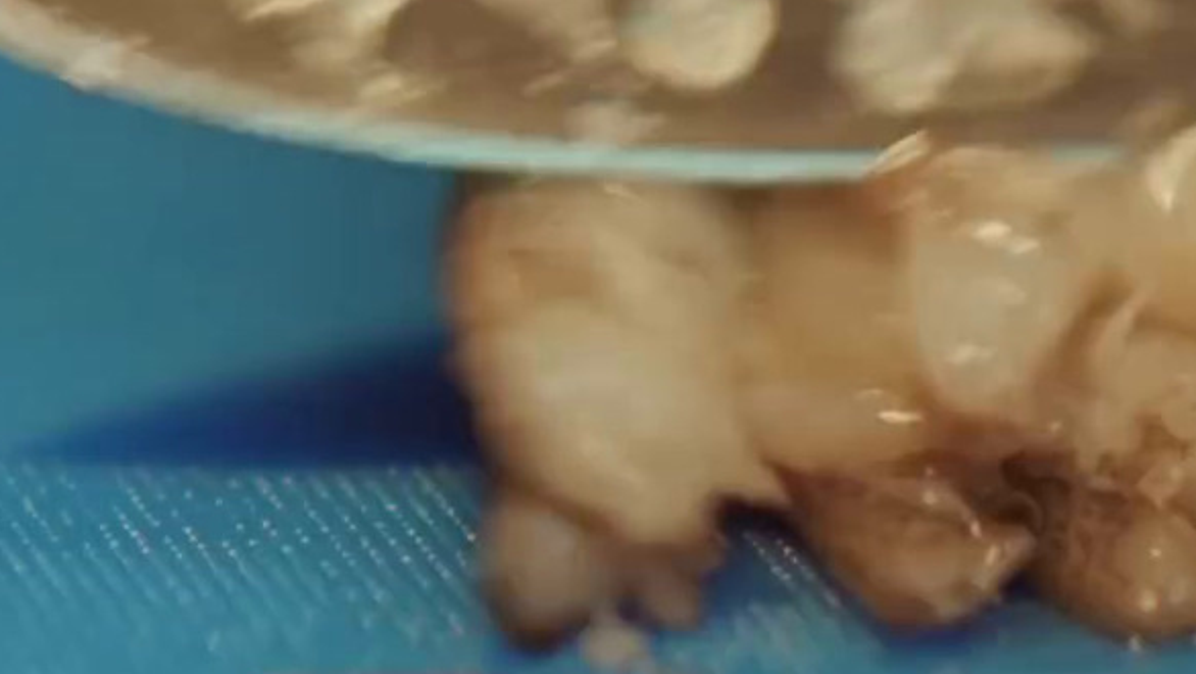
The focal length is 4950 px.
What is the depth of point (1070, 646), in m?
0.168
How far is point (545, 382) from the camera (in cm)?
17.1
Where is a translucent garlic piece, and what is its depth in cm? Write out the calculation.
Location: (607, 352)
Edge pixels: (529, 184), (692, 542)
Apparent span = √((692 − 529)² + (542 − 184)²) = 393 px
True span ≈ 1.4 cm
Depth = focal length × true span ÷ apparent span = 4950 × 1.4 ÷ 393 = 17.6 cm
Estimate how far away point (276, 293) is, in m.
0.193
